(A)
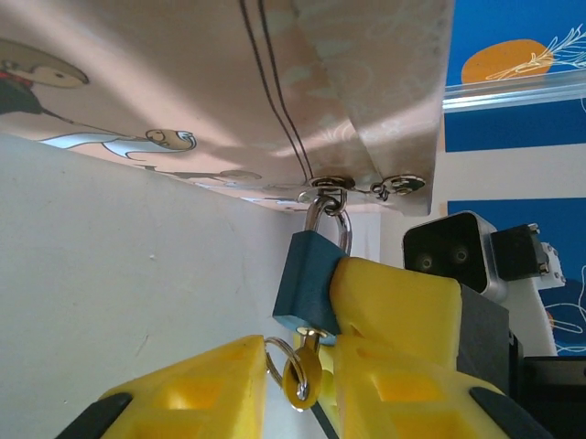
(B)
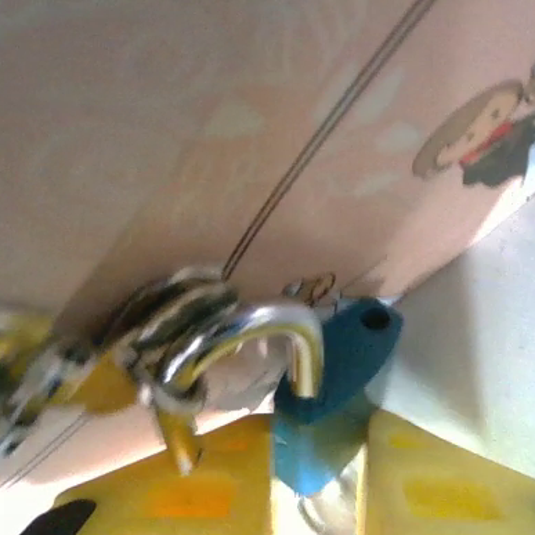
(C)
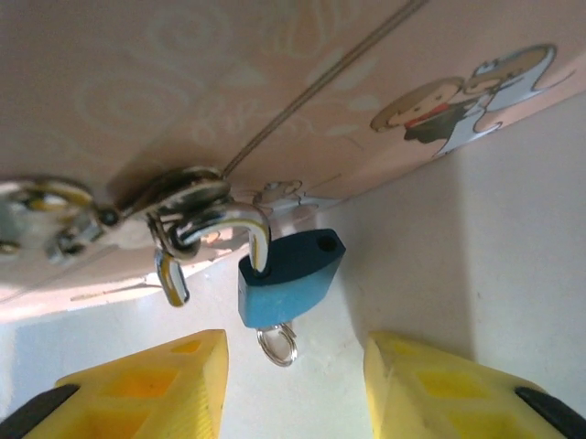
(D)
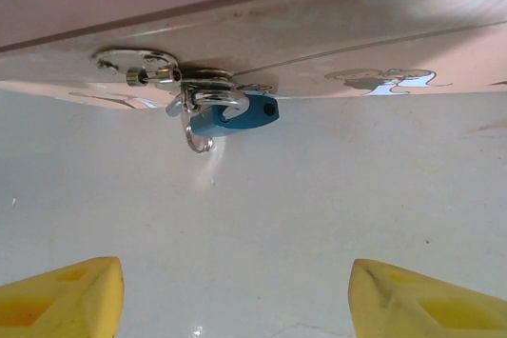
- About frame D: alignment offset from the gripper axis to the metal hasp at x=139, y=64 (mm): 23 left, 50 up
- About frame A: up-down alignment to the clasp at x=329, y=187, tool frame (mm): 31 up
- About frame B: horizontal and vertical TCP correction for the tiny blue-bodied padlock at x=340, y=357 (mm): 3 right, 20 up
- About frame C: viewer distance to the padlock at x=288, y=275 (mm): 80
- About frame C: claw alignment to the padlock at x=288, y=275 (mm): 2 left, 25 up
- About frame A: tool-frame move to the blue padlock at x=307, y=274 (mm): 2 right, 18 up, 9 forward
